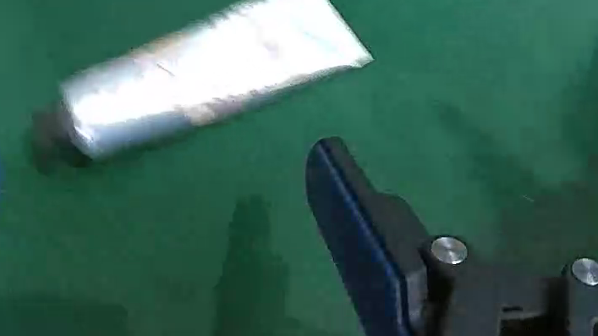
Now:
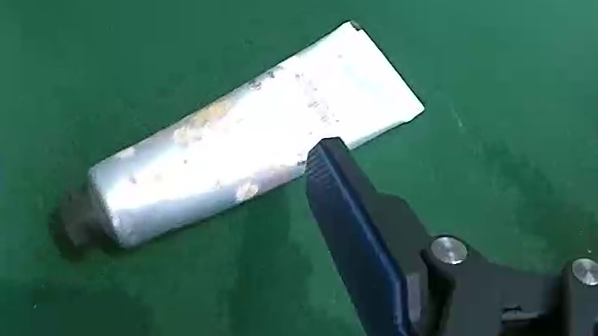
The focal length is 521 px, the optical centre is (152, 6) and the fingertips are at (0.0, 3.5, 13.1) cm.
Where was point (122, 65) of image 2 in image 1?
[97, 11]
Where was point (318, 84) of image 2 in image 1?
[268, 28]
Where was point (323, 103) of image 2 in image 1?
[273, 43]
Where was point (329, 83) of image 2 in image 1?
[280, 29]
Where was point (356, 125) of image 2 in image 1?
[303, 64]
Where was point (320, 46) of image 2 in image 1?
out of view
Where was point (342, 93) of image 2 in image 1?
[292, 39]
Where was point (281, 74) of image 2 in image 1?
[234, 16]
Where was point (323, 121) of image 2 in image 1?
[275, 59]
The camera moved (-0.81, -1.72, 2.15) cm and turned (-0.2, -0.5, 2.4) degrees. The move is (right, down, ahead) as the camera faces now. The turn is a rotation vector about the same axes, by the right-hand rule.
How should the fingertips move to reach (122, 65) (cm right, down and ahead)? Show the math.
In image 1: (97, 11)
Lens distortion: small
Without the rotation = (97, 11) rotated by (0.2, 0.5, -2.4) degrees = (102, 11)
Disparity in y = 11 - 65 = -54 px
Pixels from centre = 11 - 6 = 5 px
Depth = (focal length × move down - pixels from centre × move ahead) / disparity = (521 × (-1.72) - 5 × 2.15) / (-54) = (-896.12 - 10.75) / (-54) = -906.87 / (-54) = 16.8 cm
Right of the camera = (x - centre x) × depth / focal length = (122 - 152) × 16.8 / 521 = -1.0 cm
Down from the camera = (y - centre y) × depth / focal length = (65 - 6) × 16.8 / 521 = 1.9 cm
Offset = (right, down, depth) - fingertips = (-1.0, 1.9, 16.8) - (0.0, 3.5, 13.1) = (-1.0, -1.6, 3.7) cm
Is that point where the fingertips would close? no
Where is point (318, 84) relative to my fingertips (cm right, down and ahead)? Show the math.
In image 1: (268, 28)
Lens distortion: small
Without the rotation = (268, 28) rotated by (0.2, 0.5, -2.4) degrees = (274, 21)
Disparity in y = 21 - 84 = -63 px
Pixels from centre = 21 - 6 = 15 px
Depth = (focal length × move down - pixels from centre × move ahead) / disparity = (521 × (-1.72) - 15 × 2.15) / (-63) = (-896.12 - 32.25) / (-63) = -928.37 / (-63) = 14.7 cm
Right of the camera ≈ 4.9 cm
Down from the camera ≈ 2.3 cm
Offset = (right, down, depth) - fingertips = (4.9, 2.3, 14.7) - (0.0, 3.5, 13.1) = (4.9, -1.2, 1.6) cm
Is that point where the fingertips would close? no
